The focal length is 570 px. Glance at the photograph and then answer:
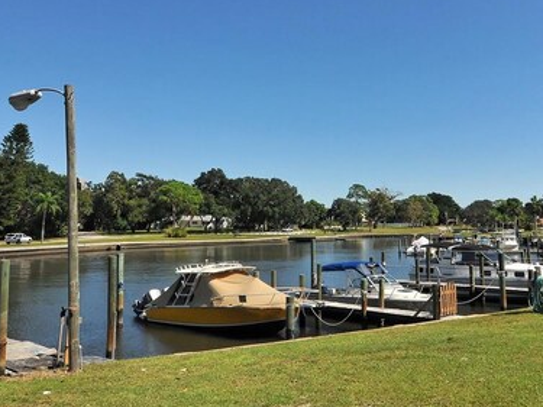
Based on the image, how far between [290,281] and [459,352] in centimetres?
3317

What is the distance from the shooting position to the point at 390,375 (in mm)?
9494

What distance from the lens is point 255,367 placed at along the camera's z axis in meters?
11.5

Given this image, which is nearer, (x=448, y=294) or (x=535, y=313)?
(x=535, y=313)

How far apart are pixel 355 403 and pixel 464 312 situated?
20.7 m

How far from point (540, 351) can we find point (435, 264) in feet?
93.9

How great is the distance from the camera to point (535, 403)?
7292 mm

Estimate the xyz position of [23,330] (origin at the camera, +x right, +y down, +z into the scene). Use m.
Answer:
(-10.55, 5.47, 26.22)

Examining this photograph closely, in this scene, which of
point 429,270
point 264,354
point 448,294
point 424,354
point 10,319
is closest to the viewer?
point 424,354

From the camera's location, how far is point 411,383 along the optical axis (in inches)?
349

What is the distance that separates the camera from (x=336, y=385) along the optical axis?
9.04 meters

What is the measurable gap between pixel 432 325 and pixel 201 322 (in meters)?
10.3

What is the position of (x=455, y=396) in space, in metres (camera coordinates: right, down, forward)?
(2.59, 2.72, 7.92)

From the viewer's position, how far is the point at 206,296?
24561 mm

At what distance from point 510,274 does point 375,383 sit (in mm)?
24838

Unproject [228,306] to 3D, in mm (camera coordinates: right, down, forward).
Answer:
(-1699, 4178, 23772)

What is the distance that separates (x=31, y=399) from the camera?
960 centimetres

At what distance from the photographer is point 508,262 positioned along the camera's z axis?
111 feet

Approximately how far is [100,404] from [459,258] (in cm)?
3127

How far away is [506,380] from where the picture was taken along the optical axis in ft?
28.1

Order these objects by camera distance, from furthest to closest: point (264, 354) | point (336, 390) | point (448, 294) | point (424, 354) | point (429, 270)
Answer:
point (429, 270) → point (448, 294) → point (264, 354) → point (424, 354) → point (336, 390)

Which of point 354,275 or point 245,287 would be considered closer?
point 245,287
